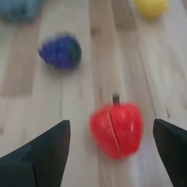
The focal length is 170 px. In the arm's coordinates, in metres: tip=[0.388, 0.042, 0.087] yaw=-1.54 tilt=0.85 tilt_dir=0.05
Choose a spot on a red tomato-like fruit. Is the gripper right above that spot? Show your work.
Red tomato-like fruit: at (116, 129)
Spot straight below the gripper: (108, 148)
Offset right in the picture ≈ 0.008 m
Offset up in the picture ≈ 0.015 m
Picture right, in the arm's axes = (cos(yaw), sin(yaw)) = (cos(-1.54), sin(-1.54)) = (0.031, -1.000)
Picture up, in the arm's axes = (-sin(yaw), cos(yaw)) = (1.000, 0.031)
Move = offset right × picture right + offset up × picture up = 0.008 × (0.031, -1.000) + 0.015 × (1.000, 0.031) = (0.015, -0.008) m
New position = tip + move = (0.388, 0.042) + (0.015, -0.008) = (0.403, 0.034) m
Distance to move = √(0.015² + (-0.008)²) = 0.017 m
Lined up (within 0.02 m)? 0.017 < 0.02, so yes
